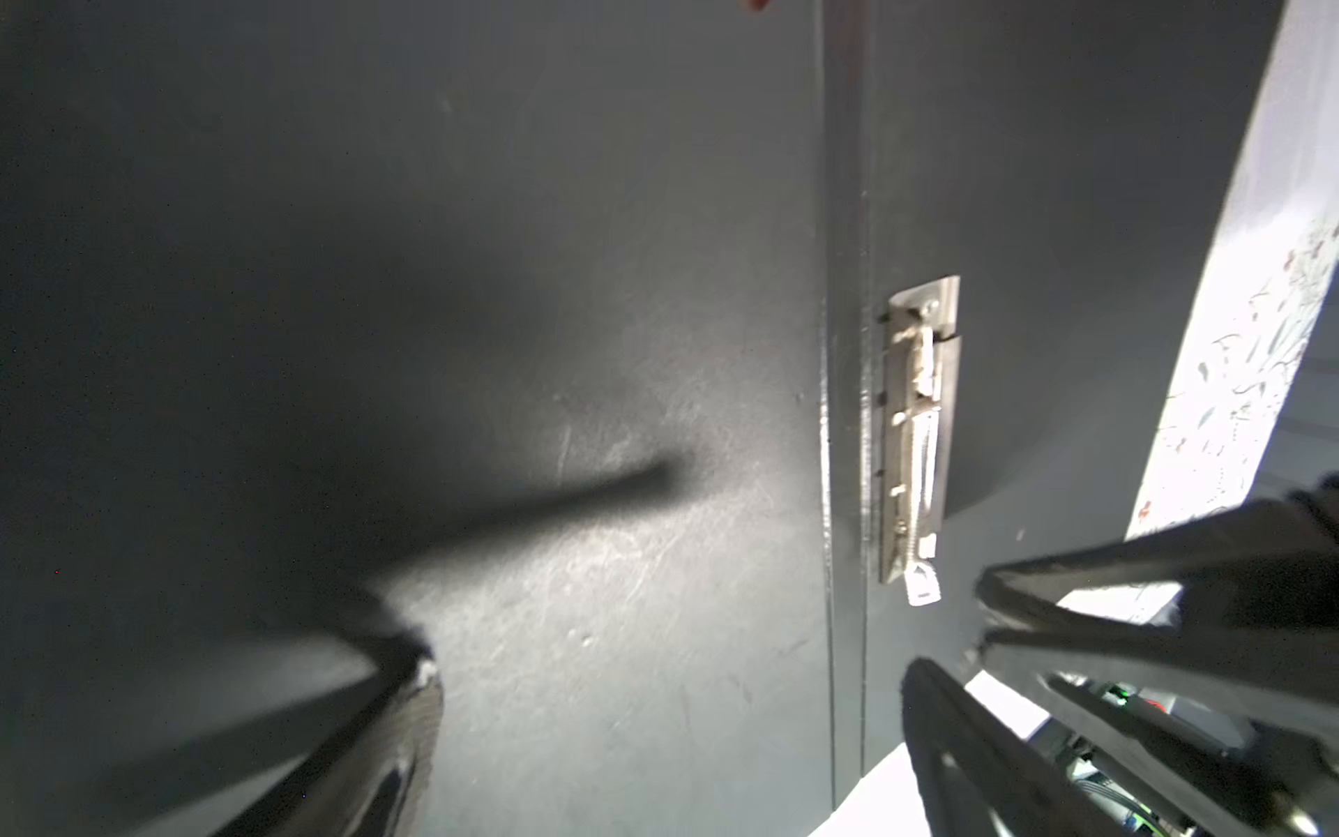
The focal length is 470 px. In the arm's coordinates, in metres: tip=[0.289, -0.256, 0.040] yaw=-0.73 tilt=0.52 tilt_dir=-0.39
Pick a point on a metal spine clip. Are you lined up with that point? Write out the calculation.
Metal spine clip: at (923, 309)
Spot straight below the gripper: (620, 618)
Error right in the picture ≈ 0.095 m
Error up in the picture ≈ 0.065 m
Picture right, in the arm's axes = (cos(yaw), sin(yaw)) = (cos(-0.73), sin(-0.73)) = (0.745, -0.667)
Picture up, in the arm's axes = (-sin(yaw), cos(yaw)) = (0.667, 0.745)
Move = error right × picture right + error up × picture up = 0.095 × (0.745, -0.667) + 0.065 × (0.667, 0.745) = (0.114, -0.015) m
Target = tip + move = (0.289, -0.256) + (0.114, -0.015) = (0.403, -0.271) m
Distance to move = √(0.114² + (-0.015)²) = 0.115 m
Lined up (within 0.02 m)? 0.115 ≥ 0.02, so no
